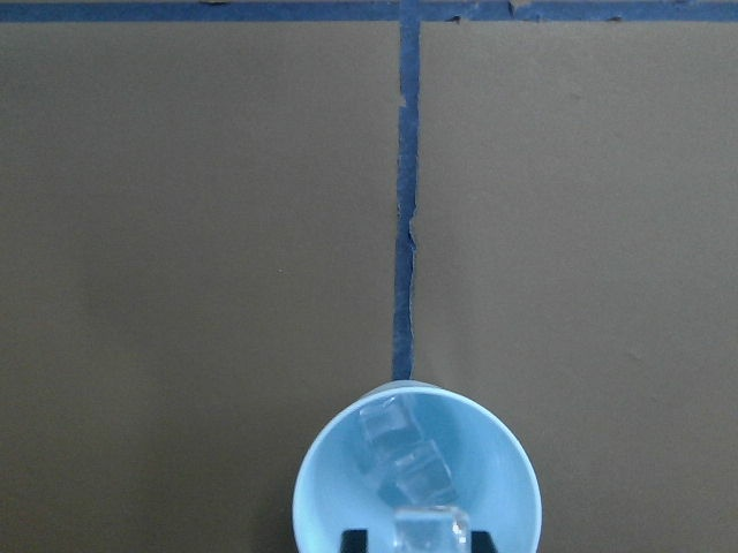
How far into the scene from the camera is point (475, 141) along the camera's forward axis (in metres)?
0.252

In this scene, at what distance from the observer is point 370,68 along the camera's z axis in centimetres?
25.6

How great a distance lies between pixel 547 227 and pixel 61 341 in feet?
0.779

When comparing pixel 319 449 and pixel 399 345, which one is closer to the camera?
pixel 319 449

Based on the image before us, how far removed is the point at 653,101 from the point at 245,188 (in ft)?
0.647

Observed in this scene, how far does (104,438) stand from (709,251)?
0.297 m

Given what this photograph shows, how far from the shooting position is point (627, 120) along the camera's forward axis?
9.85 inches

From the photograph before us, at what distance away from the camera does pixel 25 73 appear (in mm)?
262

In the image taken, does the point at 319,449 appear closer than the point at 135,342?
Yes

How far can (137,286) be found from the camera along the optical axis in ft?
0.839

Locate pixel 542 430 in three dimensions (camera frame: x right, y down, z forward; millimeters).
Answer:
(79, 72, 246)

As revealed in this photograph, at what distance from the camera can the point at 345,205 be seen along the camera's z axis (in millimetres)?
254

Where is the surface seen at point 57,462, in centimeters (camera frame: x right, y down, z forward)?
(-15.0, 9.0, 25.4)

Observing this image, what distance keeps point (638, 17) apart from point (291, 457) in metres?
0.265

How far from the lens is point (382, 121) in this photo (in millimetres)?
254

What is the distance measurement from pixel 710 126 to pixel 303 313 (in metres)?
0.210

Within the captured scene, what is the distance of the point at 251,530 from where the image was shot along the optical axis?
24.9 centimetres

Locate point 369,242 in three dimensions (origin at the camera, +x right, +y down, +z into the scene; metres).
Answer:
(0.000, -0.015, 0.252)

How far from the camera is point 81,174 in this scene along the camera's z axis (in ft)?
0.850

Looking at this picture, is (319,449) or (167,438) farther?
(167,438)

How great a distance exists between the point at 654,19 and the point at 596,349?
159mm
